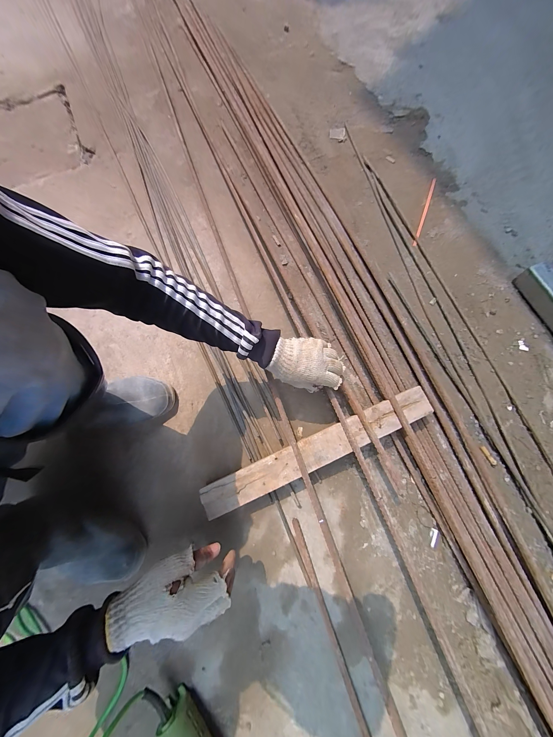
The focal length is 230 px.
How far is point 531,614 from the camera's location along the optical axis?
1.358ft

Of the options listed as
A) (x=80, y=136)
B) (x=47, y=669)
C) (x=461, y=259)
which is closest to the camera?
(x=47, y=669)

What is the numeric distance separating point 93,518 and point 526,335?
3.541 feet

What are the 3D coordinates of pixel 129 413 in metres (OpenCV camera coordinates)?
(-0.317, 0.098, 0.499)

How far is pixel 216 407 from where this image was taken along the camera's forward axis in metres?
0.542

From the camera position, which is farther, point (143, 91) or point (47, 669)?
point (143, 91)

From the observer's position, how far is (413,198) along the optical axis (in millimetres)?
757

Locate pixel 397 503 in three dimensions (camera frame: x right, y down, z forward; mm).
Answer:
(250, 279, 479)

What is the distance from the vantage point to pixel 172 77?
1.006 metres

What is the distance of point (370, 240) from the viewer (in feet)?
2.295

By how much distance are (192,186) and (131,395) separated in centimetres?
72.4

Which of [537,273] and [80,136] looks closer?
[537,273]

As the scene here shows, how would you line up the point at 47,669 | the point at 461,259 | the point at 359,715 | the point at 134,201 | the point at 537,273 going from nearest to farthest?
1. the point at 47,669
2. the point at 359,715
3. the point at 537,273
4. the point at 461,259
5. the point at 134,201

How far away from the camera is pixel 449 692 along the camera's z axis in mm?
421

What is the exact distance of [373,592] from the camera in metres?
0.447

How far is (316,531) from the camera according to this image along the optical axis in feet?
1.556

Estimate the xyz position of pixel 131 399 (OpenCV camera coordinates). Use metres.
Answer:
(-0.316, 0.068, 0.505)

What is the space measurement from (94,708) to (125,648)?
1.173 feet

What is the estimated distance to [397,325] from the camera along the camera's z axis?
1.923 feet

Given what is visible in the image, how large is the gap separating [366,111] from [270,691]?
186.0 centimetres

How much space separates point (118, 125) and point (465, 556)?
1654 mm

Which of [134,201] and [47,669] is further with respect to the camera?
[134,201]

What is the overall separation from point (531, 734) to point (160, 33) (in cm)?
259.6
